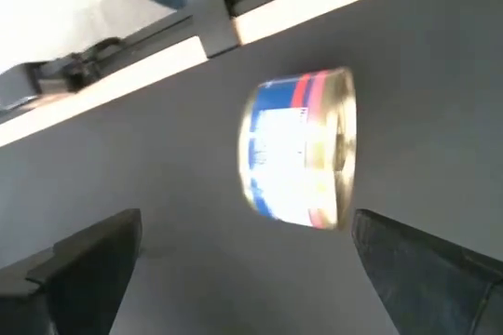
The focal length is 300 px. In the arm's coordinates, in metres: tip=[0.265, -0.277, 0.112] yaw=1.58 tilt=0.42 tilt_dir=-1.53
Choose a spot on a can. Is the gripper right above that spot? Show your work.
Can: at (299, 147)
Going straight down, the gripper lands at: (279, 184)
Gap right in the image ≈ 0.008 m
Gap up in the image ≈ 0.019 m
Image right, in the arm's axes = (cos(yaw), sin(yaw)) = (cos(1.58), sin(1.58)) = (-0.009, 1.000)
Image up, in the arm's axes = (-sin(yaw), cos(yaw)) = (-1.000, -0.009)
Move = gap right × image right + gap up × image up = 0.008 × (-0.009, 1.000) + 0.019 × (-1.000, -0.009) = (-0.019, 0.008) m
New position = tip + move = (0.265, -0.277) + (-0.019, 0.008) = (0.246, -0.269) m
Length of the move = √((-0.019)² + 0.008²) = 0.021 m
Lined up (within 0.02 m)? 0.021 ≥ 0.02, so no
